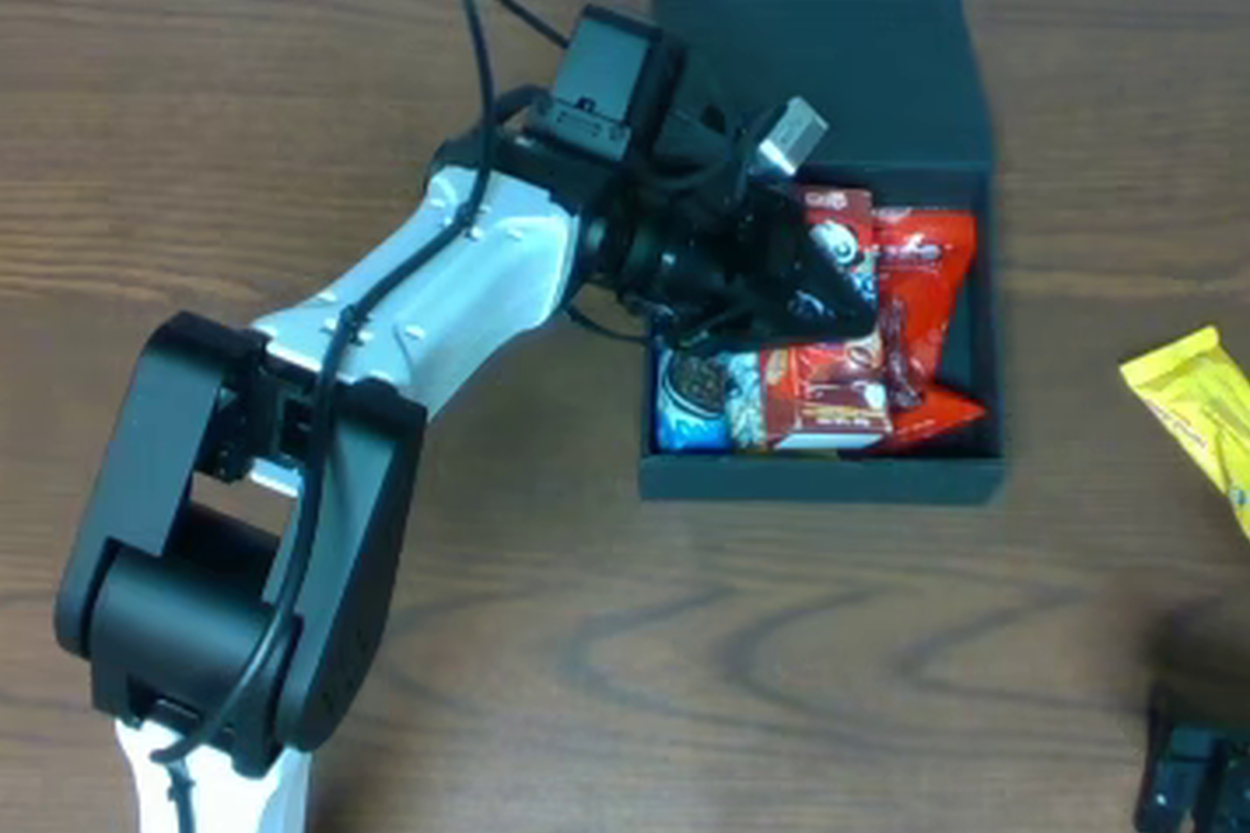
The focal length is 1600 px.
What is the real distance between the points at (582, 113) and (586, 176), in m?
0.063
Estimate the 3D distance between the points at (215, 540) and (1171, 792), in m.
0.447
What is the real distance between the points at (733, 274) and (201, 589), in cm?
35.4
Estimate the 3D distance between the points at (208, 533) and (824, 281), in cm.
40.3
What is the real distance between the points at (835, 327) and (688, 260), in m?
0.098
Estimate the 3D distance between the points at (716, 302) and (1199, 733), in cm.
30.3
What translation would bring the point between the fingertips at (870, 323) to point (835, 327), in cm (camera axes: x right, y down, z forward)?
-2.1, 0.3, -2.1
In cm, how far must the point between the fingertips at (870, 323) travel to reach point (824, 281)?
3.8
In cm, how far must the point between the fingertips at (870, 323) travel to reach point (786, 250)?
7.5
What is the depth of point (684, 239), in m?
0.784
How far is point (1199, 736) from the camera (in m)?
0.714
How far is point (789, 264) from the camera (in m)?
0.816
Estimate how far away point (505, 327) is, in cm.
64.9
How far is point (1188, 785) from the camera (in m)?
0.725
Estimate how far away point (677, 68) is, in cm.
76.8
